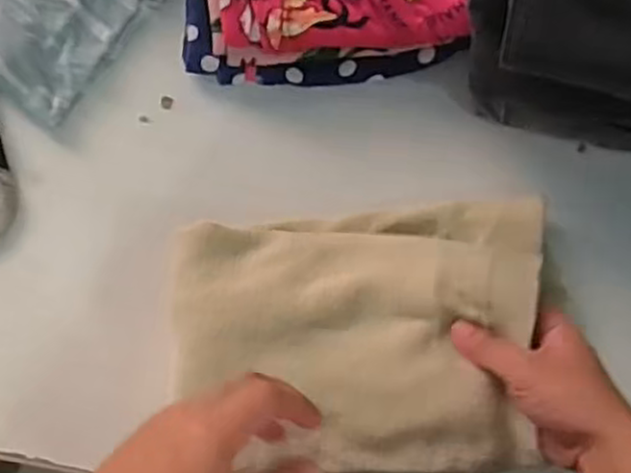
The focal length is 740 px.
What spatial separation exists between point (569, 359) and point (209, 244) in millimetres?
225

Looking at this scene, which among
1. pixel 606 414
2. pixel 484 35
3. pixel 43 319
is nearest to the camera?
pixel 606 414

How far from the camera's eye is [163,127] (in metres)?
0.535

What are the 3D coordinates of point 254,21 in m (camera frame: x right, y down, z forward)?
(-0.042, -0.150, 0.504)

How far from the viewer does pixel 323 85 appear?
1.781ft

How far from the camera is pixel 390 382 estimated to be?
17.62 inches

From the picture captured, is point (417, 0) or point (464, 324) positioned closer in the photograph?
point (464, 324)

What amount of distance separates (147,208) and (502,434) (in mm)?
278

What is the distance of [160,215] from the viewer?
53.3 cm

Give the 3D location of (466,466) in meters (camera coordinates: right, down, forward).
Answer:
(0.087, 0.133, 0.451)

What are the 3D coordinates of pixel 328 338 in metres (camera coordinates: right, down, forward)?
(0.007, 0.062, 0.462)

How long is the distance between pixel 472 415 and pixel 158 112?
0.975 ft

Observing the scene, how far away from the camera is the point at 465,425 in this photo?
44.3cm

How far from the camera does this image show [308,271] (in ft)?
1.561

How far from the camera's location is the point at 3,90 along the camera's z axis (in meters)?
0.512

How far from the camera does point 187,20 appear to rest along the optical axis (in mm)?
532

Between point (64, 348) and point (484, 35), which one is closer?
point (484, 35)

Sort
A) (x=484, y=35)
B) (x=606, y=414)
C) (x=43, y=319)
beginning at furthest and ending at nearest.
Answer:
(x=43, y=319) > (x=484, y=35) > (x=606, y=414)

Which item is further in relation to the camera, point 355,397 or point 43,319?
point 43,319

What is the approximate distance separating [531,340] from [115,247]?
285 mm

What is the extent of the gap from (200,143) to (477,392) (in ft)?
0.843

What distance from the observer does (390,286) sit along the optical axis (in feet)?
1.531

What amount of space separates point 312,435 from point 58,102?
0.292 meters
